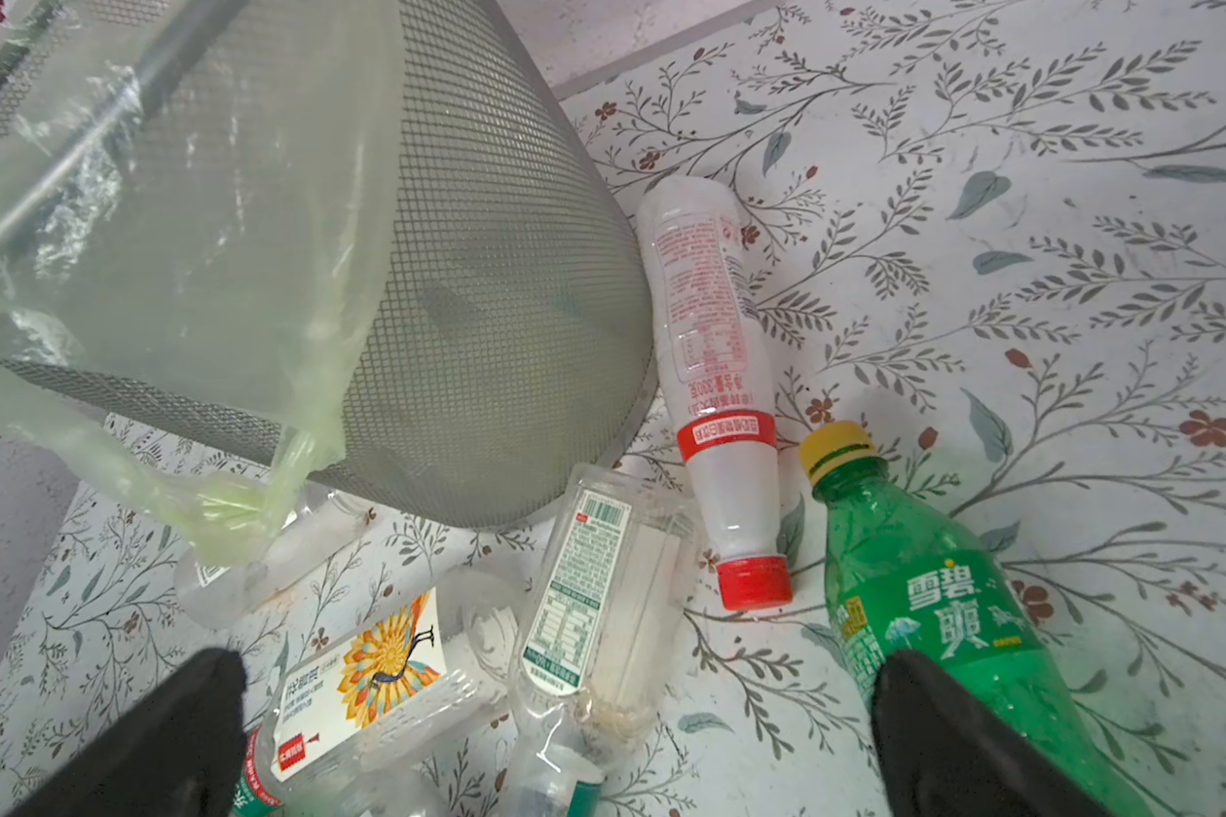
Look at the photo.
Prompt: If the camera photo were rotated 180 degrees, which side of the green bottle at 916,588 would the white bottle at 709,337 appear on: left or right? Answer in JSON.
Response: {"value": "right"}

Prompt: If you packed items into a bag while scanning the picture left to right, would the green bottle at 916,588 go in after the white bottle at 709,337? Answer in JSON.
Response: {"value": "yes"}

